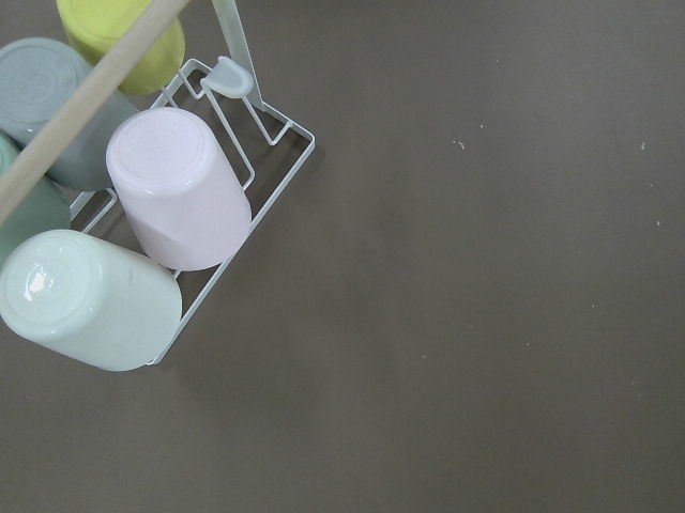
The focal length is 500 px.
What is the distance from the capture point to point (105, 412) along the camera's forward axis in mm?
383

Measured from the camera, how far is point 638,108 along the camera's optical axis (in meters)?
0.450

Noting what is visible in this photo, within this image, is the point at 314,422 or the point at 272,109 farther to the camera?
the point at 272,109

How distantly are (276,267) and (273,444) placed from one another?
0.453 feet

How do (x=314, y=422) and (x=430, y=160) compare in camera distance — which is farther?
(x=430, y=160)

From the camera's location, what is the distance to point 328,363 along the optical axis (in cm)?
39.7

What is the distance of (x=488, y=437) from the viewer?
391 millimetres

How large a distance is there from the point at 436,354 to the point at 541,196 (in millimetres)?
165

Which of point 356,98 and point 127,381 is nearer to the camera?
point 127,381

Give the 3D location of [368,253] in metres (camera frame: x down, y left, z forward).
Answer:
(-0.005, -0.021, 0.415)

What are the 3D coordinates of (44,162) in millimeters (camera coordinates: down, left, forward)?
(-48, 147, 245)

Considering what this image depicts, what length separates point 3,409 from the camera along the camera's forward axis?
0.380 m

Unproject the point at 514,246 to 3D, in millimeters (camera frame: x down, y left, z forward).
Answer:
(-11, -145, 421)

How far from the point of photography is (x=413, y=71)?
448mm

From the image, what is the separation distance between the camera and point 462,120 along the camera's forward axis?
0.441 metres

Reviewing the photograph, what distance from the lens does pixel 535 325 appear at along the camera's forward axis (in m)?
0.409

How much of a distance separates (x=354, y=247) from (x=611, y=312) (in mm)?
221

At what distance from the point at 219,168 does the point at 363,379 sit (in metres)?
0.208

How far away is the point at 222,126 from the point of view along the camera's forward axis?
429 millimetres

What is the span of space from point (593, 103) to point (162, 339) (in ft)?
1.356

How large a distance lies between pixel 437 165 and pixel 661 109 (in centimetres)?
21.6
